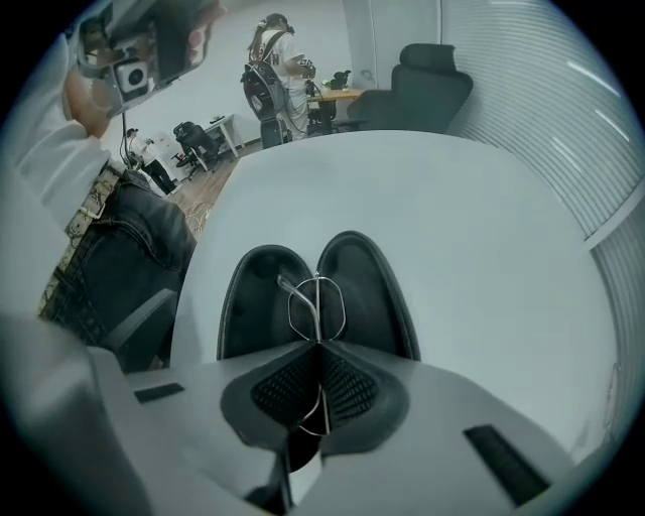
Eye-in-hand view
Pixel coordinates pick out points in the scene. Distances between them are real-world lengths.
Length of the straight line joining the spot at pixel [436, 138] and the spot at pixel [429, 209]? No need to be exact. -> Just about 32 centimeters.
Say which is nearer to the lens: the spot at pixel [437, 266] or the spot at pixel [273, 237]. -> Going with the spot at pixel [437, 266].
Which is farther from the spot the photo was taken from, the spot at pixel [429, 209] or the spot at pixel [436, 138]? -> The spot at pixel [436, 138].
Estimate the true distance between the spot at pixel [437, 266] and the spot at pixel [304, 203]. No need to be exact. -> approx 18 centimeters
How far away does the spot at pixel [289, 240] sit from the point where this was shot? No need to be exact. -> It's about 17 centimeters away.
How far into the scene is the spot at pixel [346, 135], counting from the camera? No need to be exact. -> 31 centimeters from the camera.
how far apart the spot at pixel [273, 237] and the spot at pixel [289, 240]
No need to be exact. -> Estimated: 2 centimeters.
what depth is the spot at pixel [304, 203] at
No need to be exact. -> Maybe 20 centimeters.
